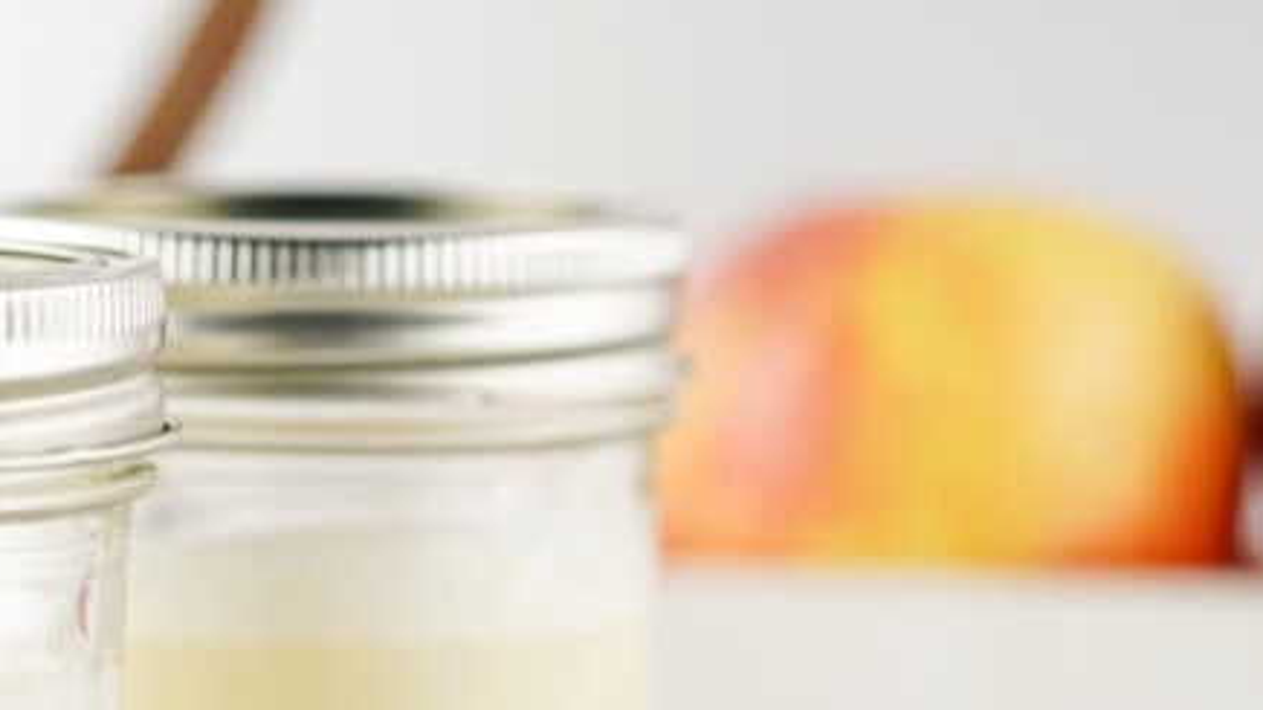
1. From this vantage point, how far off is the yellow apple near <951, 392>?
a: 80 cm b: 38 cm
a: 80 cm
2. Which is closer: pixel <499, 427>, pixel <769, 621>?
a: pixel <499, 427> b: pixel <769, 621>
a: pixel <499, 427>
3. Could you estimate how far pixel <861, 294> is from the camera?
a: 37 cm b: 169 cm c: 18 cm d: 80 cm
d: 80 cm
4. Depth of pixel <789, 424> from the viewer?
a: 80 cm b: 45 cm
a: 80 cm
